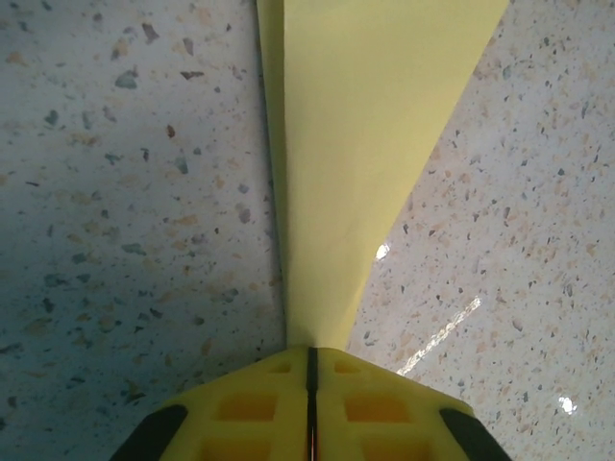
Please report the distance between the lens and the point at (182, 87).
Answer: 74 millimeters
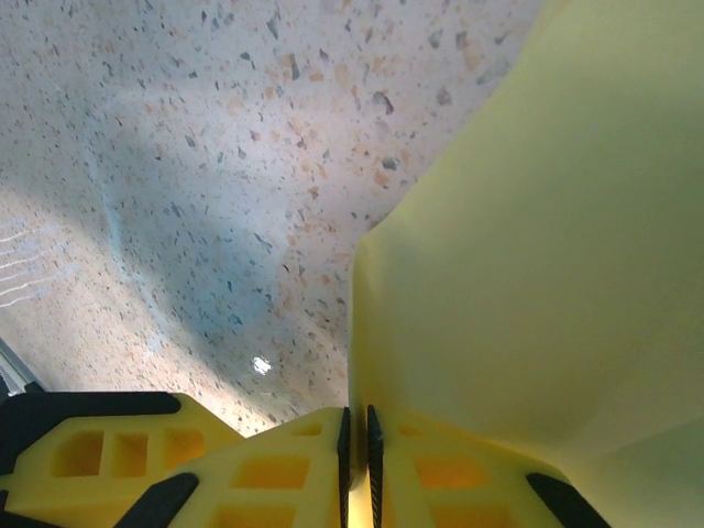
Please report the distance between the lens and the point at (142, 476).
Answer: 100 millimeters
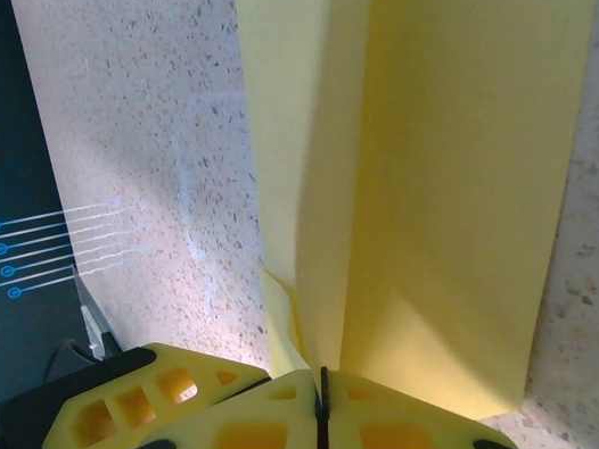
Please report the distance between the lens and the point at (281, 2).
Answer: 122 millimeters
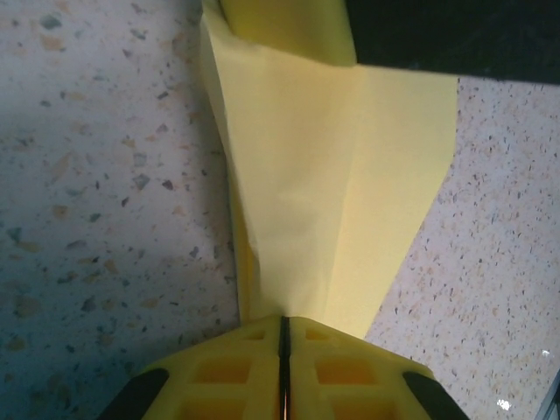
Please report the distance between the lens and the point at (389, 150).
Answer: 116 millimeters
